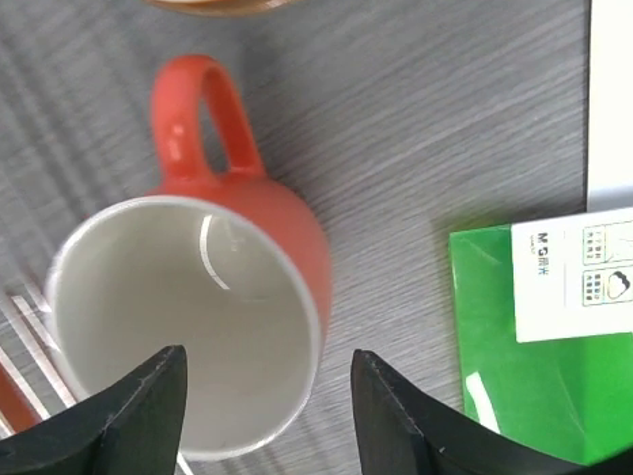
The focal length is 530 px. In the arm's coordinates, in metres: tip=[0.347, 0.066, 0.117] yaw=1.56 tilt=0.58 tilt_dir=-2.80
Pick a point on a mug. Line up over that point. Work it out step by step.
Mug: pixel (212, 263)
Spot straight below the gripper: (319, 263)
Gap right in the image ≈ -0.048 m
Gap up in the image ≈ -0.002 m
Image right, in the arm's axes = (cos(yaw), sin(yaw)) = (cos(1.56), sin(1.56)) = (0.011, 1.000)
Image up, in the arm's axes = (-sin(yaw), cos(yaw)) = (-1.000, 0.011)
Move = gap right × image right + gap up × image up = -0.048 × (0.011, 1.000) + (-0.002) × (-1.000, 0.011) = (0.001, -0.048) m
New position = tip + move = (0.347, 0.066) + (0.001, -0.048) = (0.348, 0.018) m
Distance to move = √(0.001² + (-0.048)²) = 0.048 m
Lined up to begin with (within 0.02 m)? 0.048 ≥ 0.02, so no
